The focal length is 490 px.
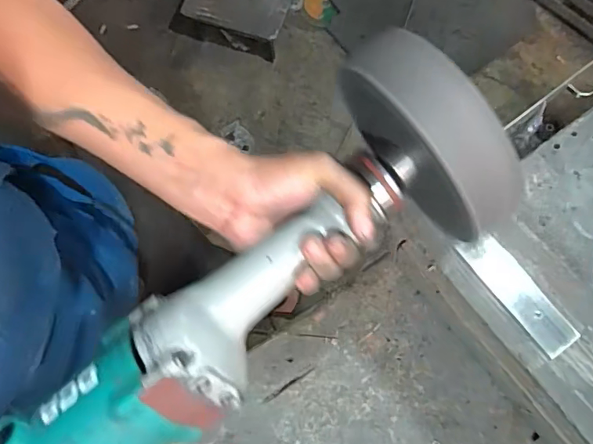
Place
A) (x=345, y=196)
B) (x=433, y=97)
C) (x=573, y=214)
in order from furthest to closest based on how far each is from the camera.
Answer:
(x=573, y=214) > (x=345, y=196) > (x=433, y=97)

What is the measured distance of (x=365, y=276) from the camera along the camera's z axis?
1.935 ft

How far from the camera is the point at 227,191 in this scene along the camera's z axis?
35.6 centimetres

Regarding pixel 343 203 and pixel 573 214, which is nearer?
pixel 343 203

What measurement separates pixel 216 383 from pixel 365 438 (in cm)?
27.5

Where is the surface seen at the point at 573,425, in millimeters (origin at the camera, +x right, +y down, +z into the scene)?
(239, 176, 389)

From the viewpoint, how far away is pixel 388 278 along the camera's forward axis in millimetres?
588

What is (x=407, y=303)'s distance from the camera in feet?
1.880

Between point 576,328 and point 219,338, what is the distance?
302 millimetres

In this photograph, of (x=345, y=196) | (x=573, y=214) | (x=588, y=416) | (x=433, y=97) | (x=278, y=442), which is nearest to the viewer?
(x=433, y=97)

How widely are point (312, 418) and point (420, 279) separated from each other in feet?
0.672

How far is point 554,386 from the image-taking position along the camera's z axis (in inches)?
15.61

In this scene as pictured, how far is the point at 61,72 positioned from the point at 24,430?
0.242 m

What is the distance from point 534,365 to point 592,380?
50 millimetres

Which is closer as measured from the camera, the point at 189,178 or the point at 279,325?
the point at 189,178

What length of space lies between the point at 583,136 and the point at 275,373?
505 millimetres

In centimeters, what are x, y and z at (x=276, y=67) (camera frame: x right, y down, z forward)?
(-5.9, -52.8, 175.7)

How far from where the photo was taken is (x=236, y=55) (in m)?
1.807

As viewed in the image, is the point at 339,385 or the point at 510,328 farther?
the point at 339,385

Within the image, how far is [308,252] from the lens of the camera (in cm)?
35.6

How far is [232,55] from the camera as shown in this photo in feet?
5.932

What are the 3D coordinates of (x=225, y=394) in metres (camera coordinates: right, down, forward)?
(-0.048, 0.120, 0.337)

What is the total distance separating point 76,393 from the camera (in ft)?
1.120
